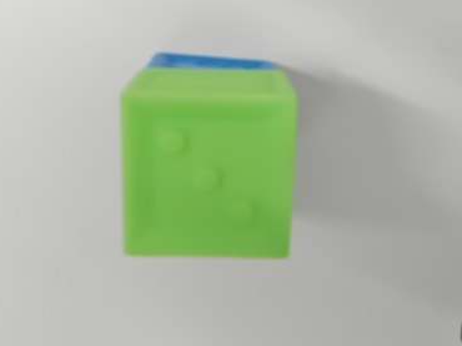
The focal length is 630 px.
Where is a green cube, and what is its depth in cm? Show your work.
Pixel: (207, 120)
Edges: (122, 153), (294, 157)
Size in the image = sqrt((294 - 122)^2 + (157 - 153)^2) = 172 px
Real size ≈ 5.2 cm
Distance = focal length * real size / size in the image = 630 * 5.2 / 172 = 19.0 cm
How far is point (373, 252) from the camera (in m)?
0.314
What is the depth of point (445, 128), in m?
0.297
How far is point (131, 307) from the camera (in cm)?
32.2
